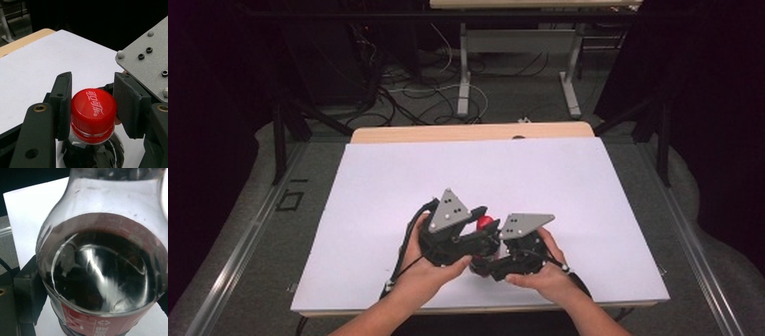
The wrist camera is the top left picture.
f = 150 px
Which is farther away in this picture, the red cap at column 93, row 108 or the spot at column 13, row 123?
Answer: The spot at column 13, row 123.
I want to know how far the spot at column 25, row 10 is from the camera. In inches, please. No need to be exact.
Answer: Roughly 86 inches from the viewpoint.
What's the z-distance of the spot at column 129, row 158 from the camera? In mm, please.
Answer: Approximately 283 millimeters.
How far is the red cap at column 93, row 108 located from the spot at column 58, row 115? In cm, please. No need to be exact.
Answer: It comes to 2 centimeters.
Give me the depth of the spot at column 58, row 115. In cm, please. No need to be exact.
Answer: That's 8 centimeters.
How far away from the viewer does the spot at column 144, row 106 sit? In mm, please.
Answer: Roughly 78 millimeters.
